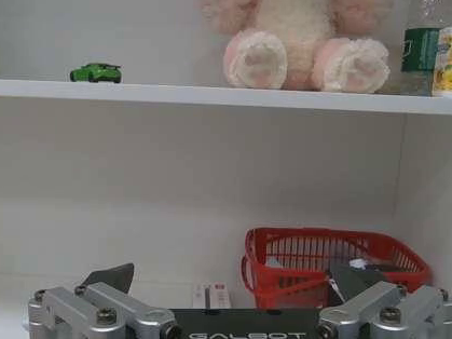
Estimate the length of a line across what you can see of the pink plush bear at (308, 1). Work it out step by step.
Real span ≈ 23.5 cm
Opposite edges: (206, 1), (386, 1)
Apparent span = 386 − 206 = 180 px
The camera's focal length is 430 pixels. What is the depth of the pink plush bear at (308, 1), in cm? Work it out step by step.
Distance = focal length × real span / apparent span = 430 × 23.5 / 180 = 56.1 cm
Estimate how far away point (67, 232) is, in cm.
75.4
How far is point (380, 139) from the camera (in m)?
0.707
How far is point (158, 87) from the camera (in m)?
0.465
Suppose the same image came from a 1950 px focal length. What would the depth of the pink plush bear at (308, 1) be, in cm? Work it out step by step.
Distance = focal length × real span / apparent span = 1950 × 23.5 / 180 = 254.6 cm
